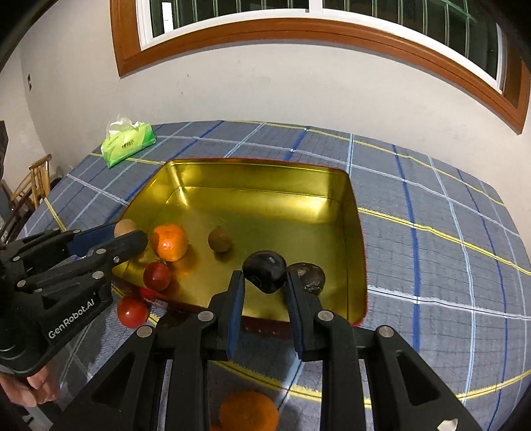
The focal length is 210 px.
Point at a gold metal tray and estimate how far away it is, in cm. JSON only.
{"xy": [252, 162], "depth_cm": 24.0}
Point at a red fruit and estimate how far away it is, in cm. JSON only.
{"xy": [157, 275], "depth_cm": 16.6}
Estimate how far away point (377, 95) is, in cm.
40.3
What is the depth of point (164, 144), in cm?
40.7
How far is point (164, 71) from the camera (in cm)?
50.6
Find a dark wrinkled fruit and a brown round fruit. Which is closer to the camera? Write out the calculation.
Dark wrinkled fruit: at (309, 275), depth: about 15.8 cm
Brown round fruit: at (220, 239), depth: about 19.5 cm
Compare the depths: 15.8 < 19.5
Answer: dark wrinkled fruit
